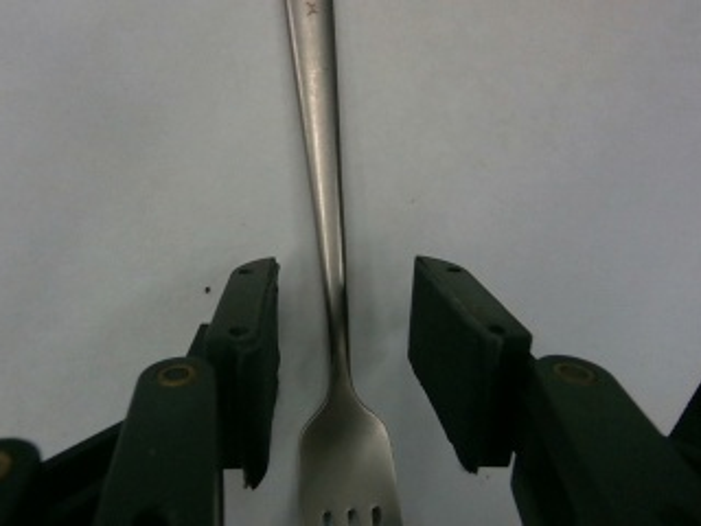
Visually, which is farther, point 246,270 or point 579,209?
point 579,209

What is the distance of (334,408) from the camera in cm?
11.6

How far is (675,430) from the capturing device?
0.429 ft

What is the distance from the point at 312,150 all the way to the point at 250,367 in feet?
0.22

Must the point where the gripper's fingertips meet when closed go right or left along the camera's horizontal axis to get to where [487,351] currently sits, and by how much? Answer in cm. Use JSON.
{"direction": "right", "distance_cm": 2.1}

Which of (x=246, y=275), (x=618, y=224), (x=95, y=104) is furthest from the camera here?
(x=618, y=224)

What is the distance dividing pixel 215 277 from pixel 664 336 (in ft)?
0.38

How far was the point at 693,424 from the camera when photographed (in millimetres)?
131

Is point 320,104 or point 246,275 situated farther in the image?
point 320,104

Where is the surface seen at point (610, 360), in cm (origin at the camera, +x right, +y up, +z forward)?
(6.6, -2.5, 12.9)

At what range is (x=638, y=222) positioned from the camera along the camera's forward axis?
132mm

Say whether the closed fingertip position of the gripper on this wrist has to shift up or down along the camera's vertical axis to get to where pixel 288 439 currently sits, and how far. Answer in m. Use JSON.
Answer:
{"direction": "down", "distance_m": 0.035}

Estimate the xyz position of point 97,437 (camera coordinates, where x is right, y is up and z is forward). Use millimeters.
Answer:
(-34, -23, 61)

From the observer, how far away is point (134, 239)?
0.11m

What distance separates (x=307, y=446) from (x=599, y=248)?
3.54 inches

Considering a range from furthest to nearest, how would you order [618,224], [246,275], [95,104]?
[618,224], [95,104], [246,275]

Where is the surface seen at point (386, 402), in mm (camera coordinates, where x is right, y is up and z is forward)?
(9, -34, 118)

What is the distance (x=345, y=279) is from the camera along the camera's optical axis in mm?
116

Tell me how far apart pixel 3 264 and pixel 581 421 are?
0.12 metres

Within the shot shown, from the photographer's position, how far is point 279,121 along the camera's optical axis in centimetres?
11.7

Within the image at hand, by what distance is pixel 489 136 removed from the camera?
0.414 ft

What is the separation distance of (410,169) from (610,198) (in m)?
0.05

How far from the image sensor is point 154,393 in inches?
2.35

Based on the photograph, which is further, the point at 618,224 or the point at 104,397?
the point at 618,224

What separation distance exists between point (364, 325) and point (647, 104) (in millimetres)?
96

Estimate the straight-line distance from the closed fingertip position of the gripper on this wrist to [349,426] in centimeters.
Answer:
3.2

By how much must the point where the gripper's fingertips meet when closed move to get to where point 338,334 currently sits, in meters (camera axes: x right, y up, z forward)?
(-0.002, -0.010, 0.002)
